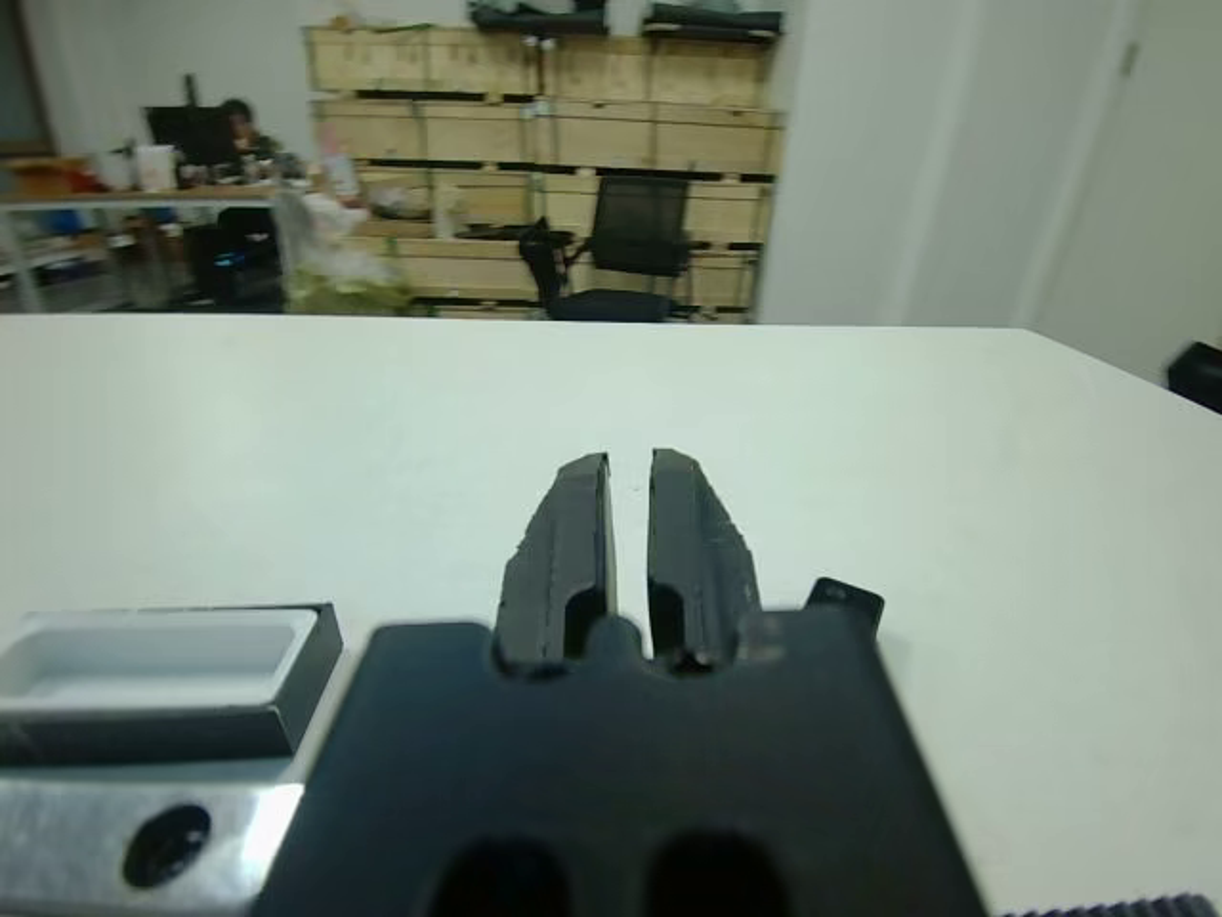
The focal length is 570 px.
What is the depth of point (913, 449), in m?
0.397
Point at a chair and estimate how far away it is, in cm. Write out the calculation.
Position in the image: (634, 237)
Opposite edges: (522, 254), (688, 246)
Apparent size = sqrt((688 - 522)^2 + (254 - 246)^2) = 166 px
Real size ≈ 66.9 cm
Distance = focal length * real size / apparent size = 570 * 66.9 / 166 = 229.7 cm
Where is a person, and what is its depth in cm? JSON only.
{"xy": [235, 125], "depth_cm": 290.1}
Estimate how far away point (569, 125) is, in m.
2.476
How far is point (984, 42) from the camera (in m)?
2.066
